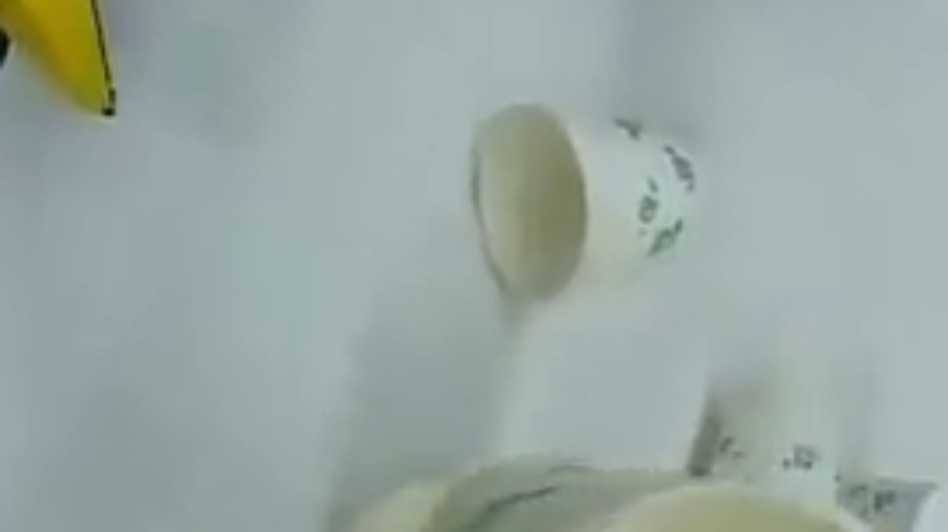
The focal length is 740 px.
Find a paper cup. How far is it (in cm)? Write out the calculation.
Location: (582, 197)
Edges: (587, 120), (587, 278)
Size in the image = 278 - 120 = 158 px
Real size ≈ 5.6 cm
Distance from the camera = focal length * real size / size in the image = 740 * 5.6 / 158 = 26.2 cm
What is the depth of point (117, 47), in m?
0.290
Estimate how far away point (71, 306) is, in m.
0.259
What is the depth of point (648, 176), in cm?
25.8
